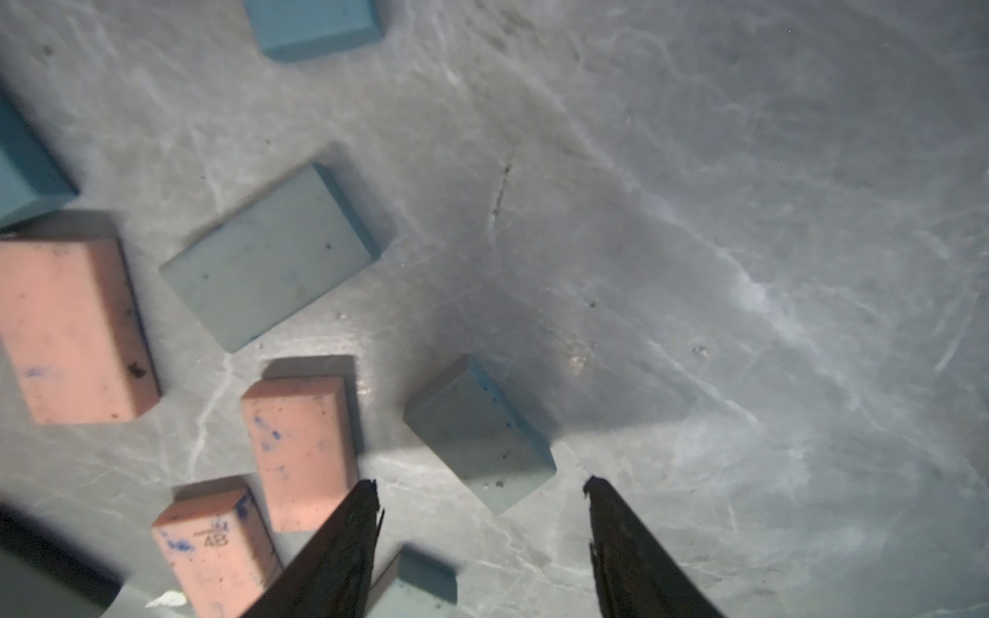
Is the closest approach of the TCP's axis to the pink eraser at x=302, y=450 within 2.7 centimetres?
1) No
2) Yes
1
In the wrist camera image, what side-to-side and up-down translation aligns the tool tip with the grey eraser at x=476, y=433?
0.3 centimetres to the left, 1.0 centimetres up.
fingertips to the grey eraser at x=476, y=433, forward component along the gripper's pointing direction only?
1.3 centimetres.
